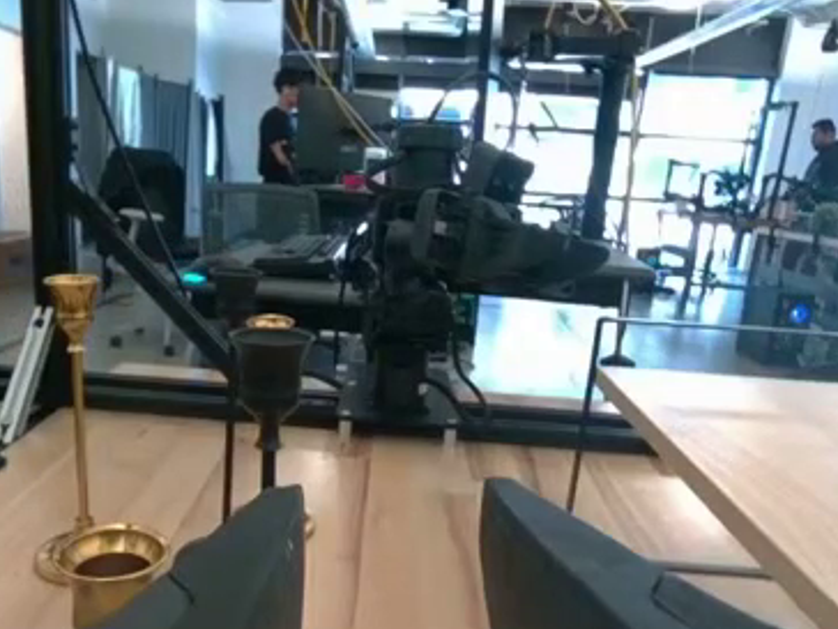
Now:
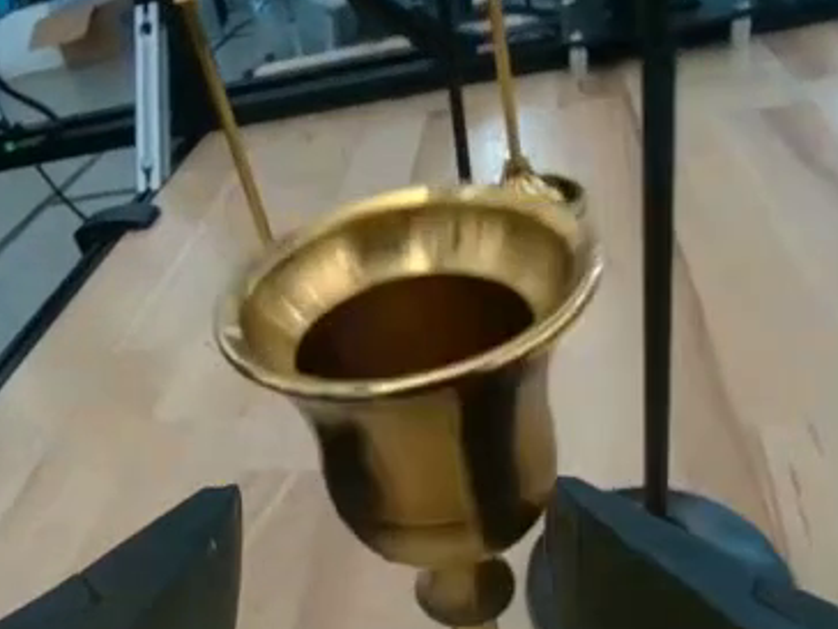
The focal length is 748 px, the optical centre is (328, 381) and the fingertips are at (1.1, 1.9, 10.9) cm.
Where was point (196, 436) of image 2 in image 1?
out of view
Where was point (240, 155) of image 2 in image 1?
[81, 434]
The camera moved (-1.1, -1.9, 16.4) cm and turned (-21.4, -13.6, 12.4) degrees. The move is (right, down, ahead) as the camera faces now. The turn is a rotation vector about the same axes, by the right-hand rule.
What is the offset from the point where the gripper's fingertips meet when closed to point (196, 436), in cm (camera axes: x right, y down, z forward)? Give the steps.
Same point in image 1: out of view, so can't triangulate
Depth by eye ≈ 31.7 cm
Right of the camera = (x − centre x) × depth / focal length = (196 − 328) × 31.7 / 748 = -5.6 cm
Down from the camera = (y − centre y) × depth / focal length = (436 − 381) × 31.7 / 748 = 2.3 cm
Offset = (right, down, depth) − fingertips = (-5.6, 2.3, 31.7) − (1.1, 1.9, 10.9) = (-6.7, 0.4, 20.8) cm
Between the fingers? no
